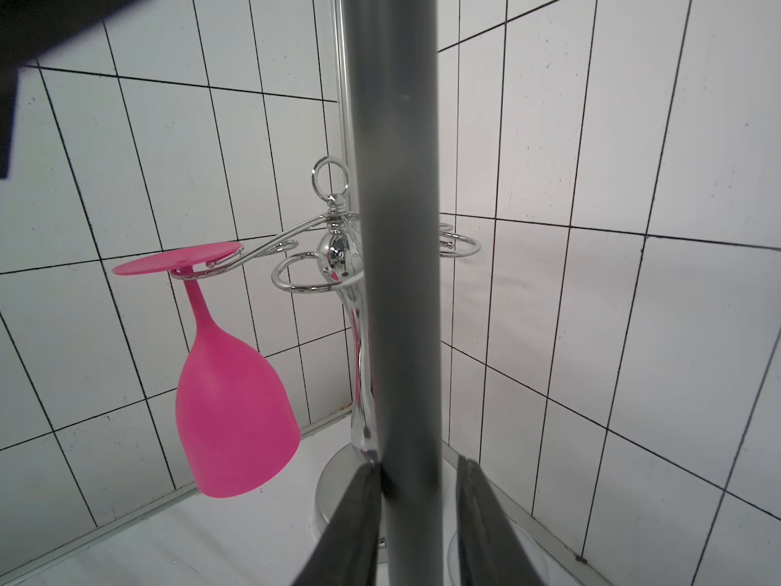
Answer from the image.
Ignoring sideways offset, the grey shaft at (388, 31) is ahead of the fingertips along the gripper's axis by 12mm.
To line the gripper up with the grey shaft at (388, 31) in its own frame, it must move 101mm up.
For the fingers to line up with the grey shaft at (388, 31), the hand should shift 6mm left.
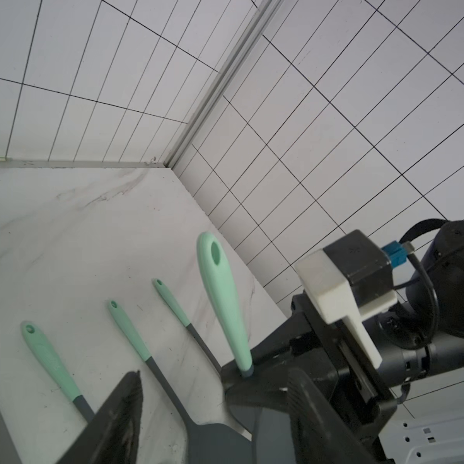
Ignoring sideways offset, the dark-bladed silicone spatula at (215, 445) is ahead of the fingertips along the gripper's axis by 146mm.
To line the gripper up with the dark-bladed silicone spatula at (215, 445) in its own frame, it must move 344mm down.
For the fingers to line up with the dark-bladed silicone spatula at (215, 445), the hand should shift 5mm right.
